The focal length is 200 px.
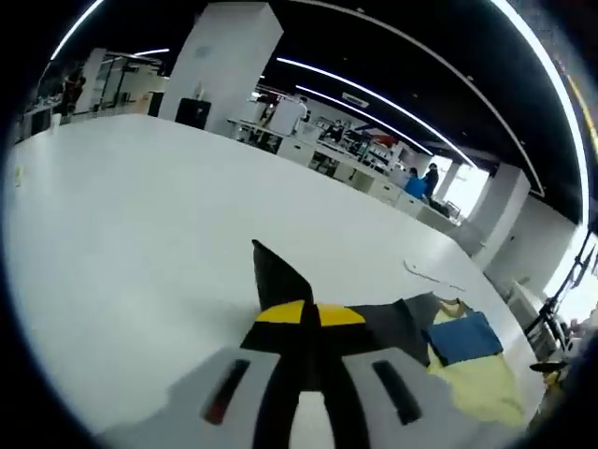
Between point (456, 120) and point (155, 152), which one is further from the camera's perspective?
point (456, 120)

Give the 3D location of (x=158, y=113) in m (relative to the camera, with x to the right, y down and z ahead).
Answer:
(-1.971, -1.397, 1.750)

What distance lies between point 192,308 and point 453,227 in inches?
130.59

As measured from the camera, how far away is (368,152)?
554.7cm

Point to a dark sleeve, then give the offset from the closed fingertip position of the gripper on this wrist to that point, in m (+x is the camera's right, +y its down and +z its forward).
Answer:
(280, 276), offset (-0.017, -0.009, 0.016)

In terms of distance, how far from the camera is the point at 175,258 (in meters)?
0.205

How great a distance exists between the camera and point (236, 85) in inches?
80.92

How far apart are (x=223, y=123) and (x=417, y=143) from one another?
18.976 feet

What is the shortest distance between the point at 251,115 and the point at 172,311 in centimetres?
231.5

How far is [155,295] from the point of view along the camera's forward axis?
150mm

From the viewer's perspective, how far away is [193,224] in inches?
10.92

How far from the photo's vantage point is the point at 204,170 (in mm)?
477

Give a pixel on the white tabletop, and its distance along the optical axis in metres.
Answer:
[140,234], 0.203 metres

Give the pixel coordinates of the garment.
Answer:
(464,341)

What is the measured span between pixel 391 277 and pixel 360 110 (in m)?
6.148

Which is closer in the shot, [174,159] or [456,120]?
[174,159]

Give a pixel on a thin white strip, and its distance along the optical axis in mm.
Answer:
[428,276], 442 mm

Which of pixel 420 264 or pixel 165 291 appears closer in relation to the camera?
pixel 165 291

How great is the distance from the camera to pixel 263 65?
7.461 feet

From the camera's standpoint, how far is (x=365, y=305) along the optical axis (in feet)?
0.884

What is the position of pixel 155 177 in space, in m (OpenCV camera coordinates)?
(-0.347, -0.097, 0.343)
